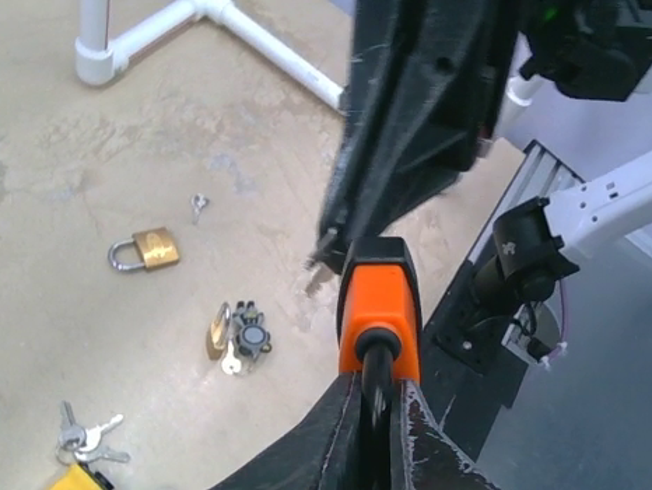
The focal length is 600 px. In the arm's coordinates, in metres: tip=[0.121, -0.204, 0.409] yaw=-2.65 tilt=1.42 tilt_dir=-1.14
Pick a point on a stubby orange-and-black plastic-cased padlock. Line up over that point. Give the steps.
Stubby orange-and-black plastic-cased padlock: pixel (378, 311)
Spot straight below the gripper: (378, 386)
Offset right in the image ≈ -0.005 m
Offset up in the image ≈ 0.013 m
Image right, in the arm's axes = (cos(yaw), sin(yaw)) = (cos(-2.65), sin(-2.65)) = (-0.882, -0.472)
Image up, in the arm's axes = (-sin(yaw), cos(yaw)) = (0.472, -0.882)
Move = offset right × image right + offset up × image up = -0.005 × (-0.882, -0.472) + 0.013 × (0.472, -0.882) = (0.011, -0.009) m
Target = tip + move = (0.121, -0.204) + (0.011, -0.009) = (0.132, -0.213) m
Distance to move = √(0.011² + (-0.009)²) = 0.014 m
Lined up already (within 0.02 m)? 0.014 < 0.02, so yes
